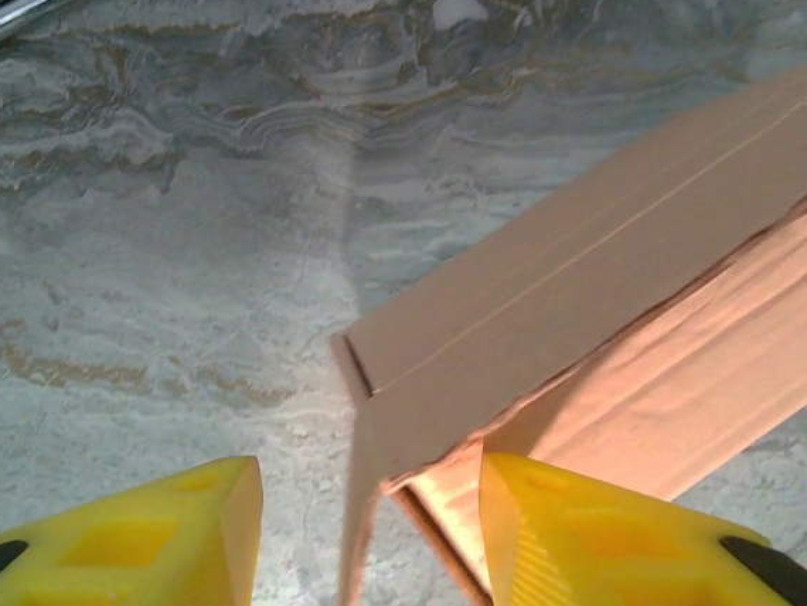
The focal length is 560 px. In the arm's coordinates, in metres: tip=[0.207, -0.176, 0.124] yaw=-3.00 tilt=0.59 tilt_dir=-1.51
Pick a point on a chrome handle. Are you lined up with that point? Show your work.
Chrome handle: at (21, 7)
Going straight down, the gripper lands at: (352, 416)
Offset right in the image ≈ -0.123 m
Offset up in the image ≈ 0.150 m
Image right, in the arm's axes = (cos(yaw), sin(yaw)) = (cos(-3.00), sin(-3.00)) = (-0.990, -0.141)
Image up, in the arm's axes = (-sin(yaw), cos(yaw)) = (0.141, -0.990)
Move = offset right · image right + offset up · image up = -0.123 · (-0.990, -0.141) + 0.150 · (0.141, -0.990) = (0.143, -0.131) m
Goal = tip + move = (0.207, -0.176) + (0.143, -0.131) = (0.350, -0.307) m
Distance to move = √(0.143² + (-0.131)²) = 0.194 m
Lined up (within 0.02 m)? 0.194 ≥ 0.02, so no
